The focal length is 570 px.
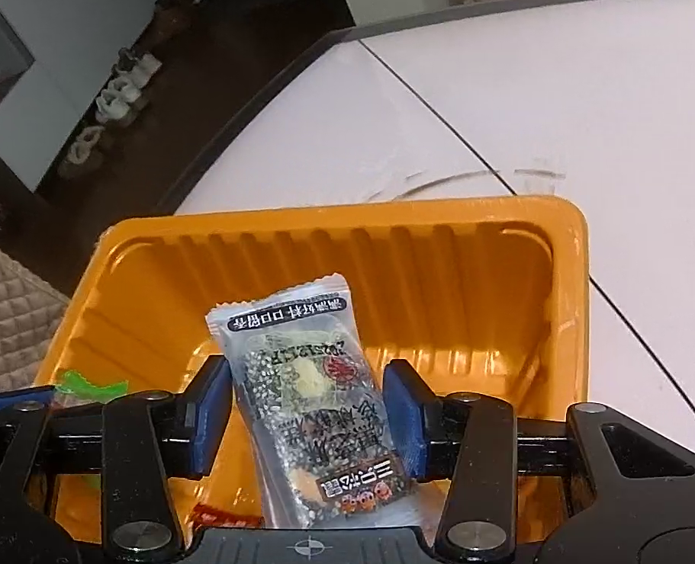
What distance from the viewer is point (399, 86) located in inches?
14.55

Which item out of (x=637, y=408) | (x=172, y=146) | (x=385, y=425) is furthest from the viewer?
(x=172, y=146)

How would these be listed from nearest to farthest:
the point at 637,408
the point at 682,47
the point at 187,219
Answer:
the point at 637,408, the point at 187,219, the point at 682,47

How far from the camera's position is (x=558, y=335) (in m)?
0.163

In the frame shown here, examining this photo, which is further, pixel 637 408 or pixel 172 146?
pixel 172 146

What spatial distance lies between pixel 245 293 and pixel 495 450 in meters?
0.191

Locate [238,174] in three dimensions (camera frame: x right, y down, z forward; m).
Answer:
(-0.073, -0.072, 0.371)

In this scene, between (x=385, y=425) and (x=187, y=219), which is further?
(x=187, y=219)

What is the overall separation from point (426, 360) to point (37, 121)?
6.728ft

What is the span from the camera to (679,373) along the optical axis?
20.3 centimetres

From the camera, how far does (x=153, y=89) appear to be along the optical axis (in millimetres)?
2129

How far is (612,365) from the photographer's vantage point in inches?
8.54

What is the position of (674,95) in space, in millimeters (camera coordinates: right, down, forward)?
(195, -105, 284)

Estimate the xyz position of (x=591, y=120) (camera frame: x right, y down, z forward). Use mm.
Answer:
(140, -89, 295)

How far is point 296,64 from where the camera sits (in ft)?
1.405

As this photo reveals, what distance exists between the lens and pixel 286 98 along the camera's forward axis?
40.7 cm

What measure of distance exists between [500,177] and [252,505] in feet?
0.674

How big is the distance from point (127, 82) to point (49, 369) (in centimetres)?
213.2

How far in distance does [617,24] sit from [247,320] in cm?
34.0

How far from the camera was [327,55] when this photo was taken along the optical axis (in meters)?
0.423

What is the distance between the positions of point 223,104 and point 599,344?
183.4 cm

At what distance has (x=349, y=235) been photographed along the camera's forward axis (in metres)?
0.218

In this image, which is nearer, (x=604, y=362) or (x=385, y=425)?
(x=385, y=425)
